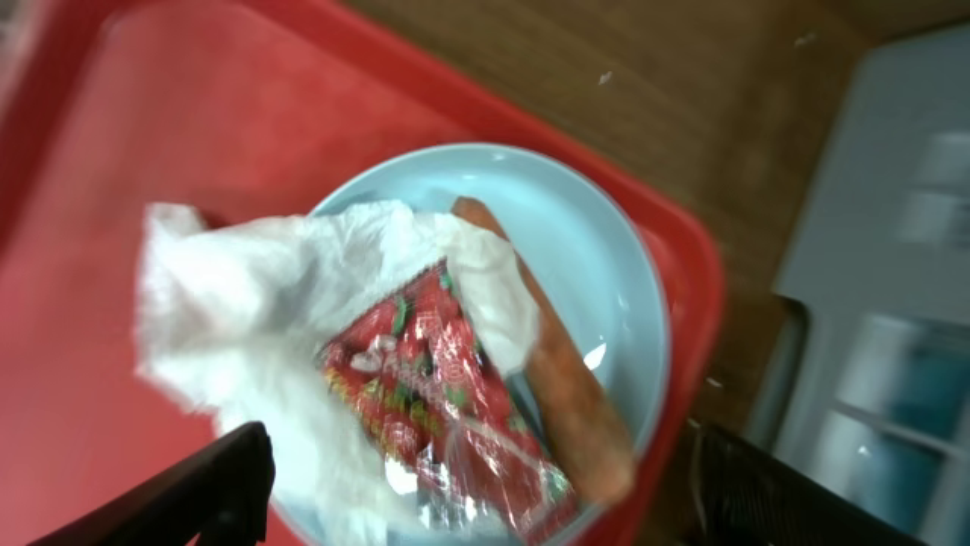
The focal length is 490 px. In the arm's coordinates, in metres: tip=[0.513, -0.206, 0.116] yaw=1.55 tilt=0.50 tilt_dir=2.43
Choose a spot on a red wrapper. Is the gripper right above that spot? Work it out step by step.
Red wrapper: at (409, 372)
Spot straight below the gripper: (404, 351)
Gap right in the picture ≈ 0.002 m
Gap up in the picture ≈ -0.008 m
Picture right, in the arm's axes = (cos(yaw), sin(yaw)) = (cos(1.55), sin(1.55)) = (0.021, 1.000)
Picture up, in the arm's axes = (-sin(yaw), cos(yaw)) = (-1.000, 0.021)
Move = gap right * picture right + gap up * picture up = 0.002 * (0.021, 1.000) + (-0.008) * (-1.000, 0.021) = (0.008, 0.002) m
New position = tip + move = (0.513, -0.206) + (0.008, 0.002) = (0.521, -0.204) m
Length of the move = sqrt(0.008^2 + 0.002^2) = 0.008 m
Lined up (within 0.02 m)? 0.008 < 0.02, so yes
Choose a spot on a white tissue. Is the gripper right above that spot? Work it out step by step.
White tissue: at (253, 288)
Spot straight below the gripper: (404, 351)
Gap right in the picture ≈ -0.048 m
Gap up in the picture ≈ 0.024 m
Picture right, in the arm's axes = (cos(yaw), sin(yaw)) = (cos(1.55), sin(1.55)) = (0.021, 1.000)
Picture up, in the arm's axes = (-sin(yaw), cos(yaw)) = (-1.000, 0.021)
Move = gap right * picture right + gap up * picture up = -0.048 * (0.021, 1.000) + 0.024 * (-1.000, 0.021) = (-0.025, -0.047) m
New position = tip + move = (0.513, -0.206) + (-0.025, -0.047) = (0.488, -0.253) m
Length of the move = sqrt((-0.025)^2 + (-0.047)^2) = 0.053 m
Lined up (within 0.02 m)? 0.053 >= 0.02, so no
